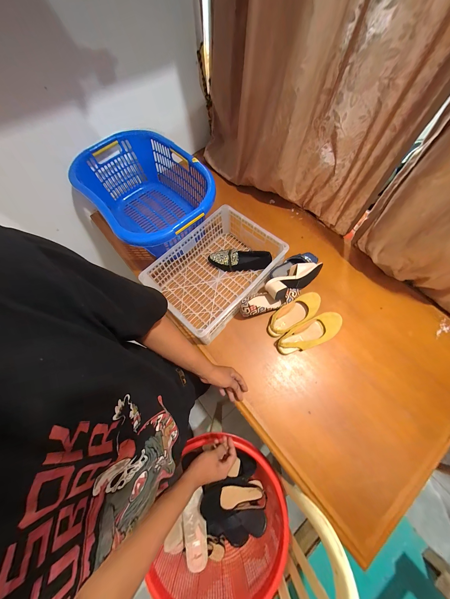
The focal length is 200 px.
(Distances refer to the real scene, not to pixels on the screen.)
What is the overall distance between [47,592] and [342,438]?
67.8 cm

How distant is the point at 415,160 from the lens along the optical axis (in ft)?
1.639

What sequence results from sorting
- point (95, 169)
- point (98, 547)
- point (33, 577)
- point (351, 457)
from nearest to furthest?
point (33, 577) → point (98, 547) → point (351, 457) → point (95, 169)

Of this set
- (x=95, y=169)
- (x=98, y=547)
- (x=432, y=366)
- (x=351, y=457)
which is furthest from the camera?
(x=95, y=169)

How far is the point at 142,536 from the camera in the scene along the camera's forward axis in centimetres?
35.9

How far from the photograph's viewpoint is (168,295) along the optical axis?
789 mm

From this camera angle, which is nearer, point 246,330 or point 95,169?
point 246,330

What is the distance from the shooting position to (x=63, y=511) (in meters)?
0.183

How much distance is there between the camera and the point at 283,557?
1.914ft

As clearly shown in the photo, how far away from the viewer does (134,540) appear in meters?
0.350

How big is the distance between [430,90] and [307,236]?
47.8cm

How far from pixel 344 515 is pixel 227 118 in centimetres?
139.8

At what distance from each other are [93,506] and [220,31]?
1075 millimetres

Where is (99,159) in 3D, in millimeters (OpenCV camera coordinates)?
(-549, -611, 864)

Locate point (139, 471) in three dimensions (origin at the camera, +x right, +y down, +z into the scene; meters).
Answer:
(-0.124, 0.249, 0.285)

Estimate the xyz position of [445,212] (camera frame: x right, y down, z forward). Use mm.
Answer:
(534, -211, 479)

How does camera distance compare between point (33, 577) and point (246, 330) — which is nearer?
point (33, 577)

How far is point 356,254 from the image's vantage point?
0.815 meters

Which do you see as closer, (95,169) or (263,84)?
(263,84)

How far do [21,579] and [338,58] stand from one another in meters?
0.949

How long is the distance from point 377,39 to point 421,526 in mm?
1969

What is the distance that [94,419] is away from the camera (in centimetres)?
20.1

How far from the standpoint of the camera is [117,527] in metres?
0.253
